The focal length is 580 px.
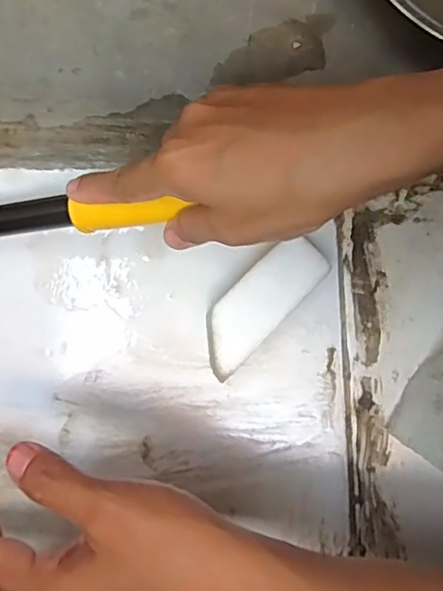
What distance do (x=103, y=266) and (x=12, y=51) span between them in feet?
0.573

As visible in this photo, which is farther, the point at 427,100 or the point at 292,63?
the point at 292,63

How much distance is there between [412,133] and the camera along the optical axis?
0.213 metres

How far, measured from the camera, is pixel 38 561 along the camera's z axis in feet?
0.946

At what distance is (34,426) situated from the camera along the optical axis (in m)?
0.394

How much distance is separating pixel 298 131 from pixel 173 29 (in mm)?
232

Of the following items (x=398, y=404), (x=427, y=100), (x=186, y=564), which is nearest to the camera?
(x=427, y=100)

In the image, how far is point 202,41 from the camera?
1.326 feet

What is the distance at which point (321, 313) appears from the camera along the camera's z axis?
0.400 m

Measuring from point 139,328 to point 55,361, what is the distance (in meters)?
0.057

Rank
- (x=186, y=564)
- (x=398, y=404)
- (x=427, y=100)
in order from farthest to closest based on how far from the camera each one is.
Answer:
(x=398, y=404) → (x=186, y=564) → (x=427, y=100)

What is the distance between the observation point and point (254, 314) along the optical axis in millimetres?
365

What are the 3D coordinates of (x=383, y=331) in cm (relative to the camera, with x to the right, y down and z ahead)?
(10.8, 2.1, 39.9)

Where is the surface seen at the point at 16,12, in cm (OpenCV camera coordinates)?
(-15.3, -21.0, 40.7)

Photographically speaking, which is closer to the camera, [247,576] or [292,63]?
[247,576]

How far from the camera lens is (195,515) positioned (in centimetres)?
27.8

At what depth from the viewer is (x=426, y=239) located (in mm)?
399

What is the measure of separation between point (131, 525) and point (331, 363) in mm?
174

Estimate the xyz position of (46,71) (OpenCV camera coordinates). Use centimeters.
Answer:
(-12.8, -16.3, 40.6)

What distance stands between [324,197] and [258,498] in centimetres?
23.2

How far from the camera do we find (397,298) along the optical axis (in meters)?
0.400
